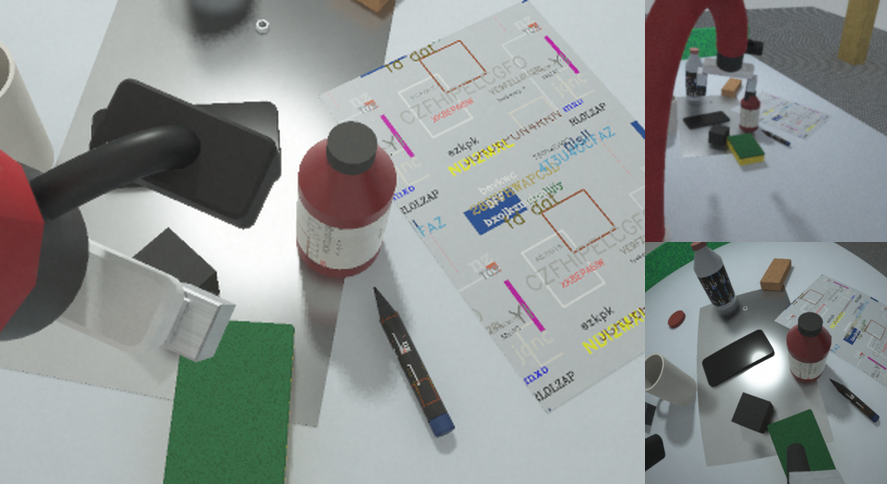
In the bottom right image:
Give the along-axis distance from the fingertip plane to the phone. 8.7 inches
what in-plane offset gets the end effector aligned with the bottle at (808, 347) in the wrist cam view Right: 3.0 inches, then up: 3.6 inches
Please tell me how far I should go up or down in the gripper's frame to center on the mug. Up: 1.9 inches
What's the lateral misalignment of the marker relative to the jaws? Right: 6.5 inches
Which of the sheet of paper and the sponge at (804, 435) is closer to the fingertips? The sponge
Is the block at (753, 412) less than 2 inches away from the gripper tips or not? Reply YES or NO. NO
From the wrist camera's point of view, how high or low is the phone relative to the gripper's aim? Up: 3.6 inches
